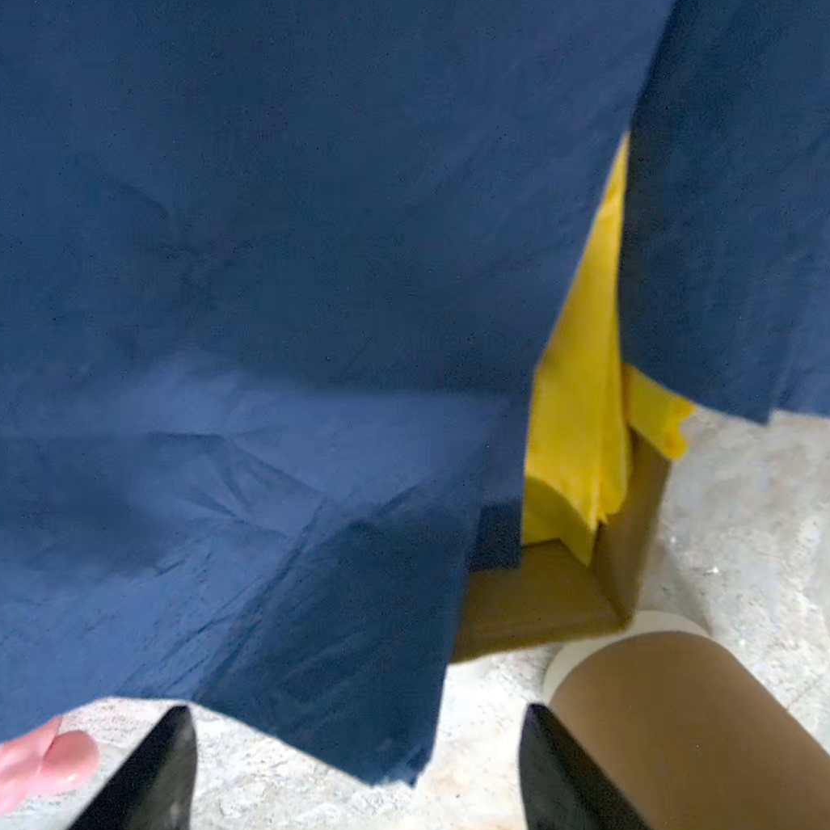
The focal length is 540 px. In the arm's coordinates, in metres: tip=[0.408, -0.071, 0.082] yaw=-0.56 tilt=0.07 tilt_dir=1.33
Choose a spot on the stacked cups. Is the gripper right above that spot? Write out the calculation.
Stacked cups: pixel (707, 747)
Where the gripper would land: (351, 652)
Gap right in the picture ≈ 0.085 m
Gap up in the picture ≈ -0.034 m
Picture right, in the arm's axes = (cos(yaw), sin(yaw)) = (cos(-0.56), sin(-0.56)) = (0.847, -0.531)
Picture up, in the arm's axes = (-sin(yaw), cos(yaw)) = (0.531, 0.847)
Move = gap right × picture right + gap up × picture up = 0.085 × (0.847, -0.531) + (-0.034) × (0.531, 0.847) = (0.054, -0.074) m
New position = tip + move = (0.408, -0.071) + (0.054, -0.074) = (0.462, -0.145) m
Length of the move = √(0.054² + (-0.074)²) = 0.092 m
Lined up (within 0.02 m)? 0.092 ≥ 0.02, so no
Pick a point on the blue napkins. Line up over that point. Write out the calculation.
Blue napkins: pixel (93, 260)
Where the gripper would land: (351, 652)
Gap right in the picture ≈ -0.043 m
Gap up in the picture ≈ 0.072 m
Picture right, in the arm's axes = (cos(yaw), sin(yaw)) = (cos(-0.56), sin(-0.56)) = (0.847, -0.531)
Picture up, in the arm's axes = (-sin(yaw), cos(yaw)) = (0.531, 0.847)
Move = gap right × picture right + gap up × picture up = -0.043 × (0.847, -0.531) + 0.072 × (0.531, 0.847) = (0.002, 0.084) m
New position = tip + move = (0.408, -0.071) + (0.002, 0.084) = (0.410, 0.013) m
Length of the move = √(0.002² + 0.084²) = 0.084 m
Lined up before the move (within 0.02 m)? 0.084 ≥ 0.02, so no
